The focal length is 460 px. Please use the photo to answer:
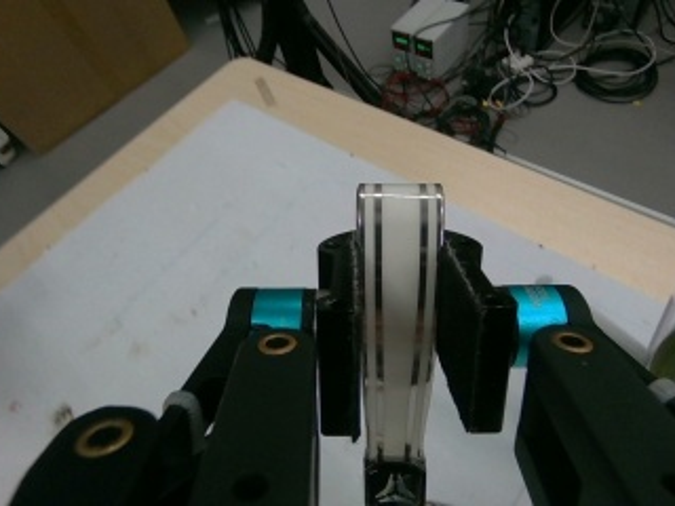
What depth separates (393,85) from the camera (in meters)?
1.465

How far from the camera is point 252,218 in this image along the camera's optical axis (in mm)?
439

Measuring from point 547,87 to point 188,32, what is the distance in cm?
148.4

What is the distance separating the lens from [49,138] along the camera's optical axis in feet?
5.564

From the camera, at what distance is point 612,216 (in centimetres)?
37.3

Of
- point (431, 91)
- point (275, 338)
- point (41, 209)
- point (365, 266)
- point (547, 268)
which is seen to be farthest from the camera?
point (41, 209)

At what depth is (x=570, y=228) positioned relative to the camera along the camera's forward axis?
1.194 ft

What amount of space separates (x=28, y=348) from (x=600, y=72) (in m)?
1.501

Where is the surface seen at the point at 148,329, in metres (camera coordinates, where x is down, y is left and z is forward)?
(0.066, 0.161, 0.395)

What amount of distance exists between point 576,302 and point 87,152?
188.2 cm

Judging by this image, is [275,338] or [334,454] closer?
[275,338]

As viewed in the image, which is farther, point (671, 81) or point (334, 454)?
point (671, 81)

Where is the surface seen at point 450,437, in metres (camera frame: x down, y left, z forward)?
(0.121, -0.074, 0.297)

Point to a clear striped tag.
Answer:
(401, 306)

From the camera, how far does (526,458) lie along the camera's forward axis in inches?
2.87

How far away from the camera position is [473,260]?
0.091 m

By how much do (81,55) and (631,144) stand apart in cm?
177.0

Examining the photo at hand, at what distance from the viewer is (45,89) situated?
160.0cm
